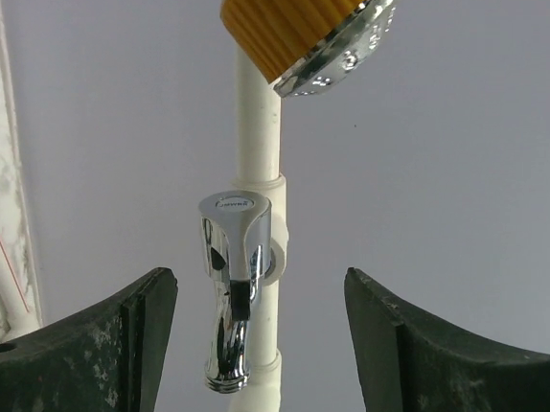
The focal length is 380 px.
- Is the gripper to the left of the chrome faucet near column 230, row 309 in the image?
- No
